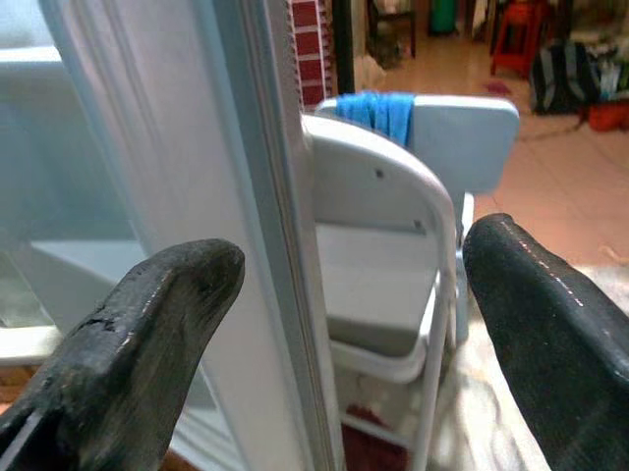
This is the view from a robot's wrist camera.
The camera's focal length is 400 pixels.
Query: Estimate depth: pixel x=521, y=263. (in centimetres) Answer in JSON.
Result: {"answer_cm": 7.8}
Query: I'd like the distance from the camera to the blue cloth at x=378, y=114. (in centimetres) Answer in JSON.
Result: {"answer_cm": 66.5}
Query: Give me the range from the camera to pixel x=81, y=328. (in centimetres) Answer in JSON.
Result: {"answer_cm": 6.3}
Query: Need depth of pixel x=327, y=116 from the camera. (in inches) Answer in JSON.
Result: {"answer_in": 28.7}
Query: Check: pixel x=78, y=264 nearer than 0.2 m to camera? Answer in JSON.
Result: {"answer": false}
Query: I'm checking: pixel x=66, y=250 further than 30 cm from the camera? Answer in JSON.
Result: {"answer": true}
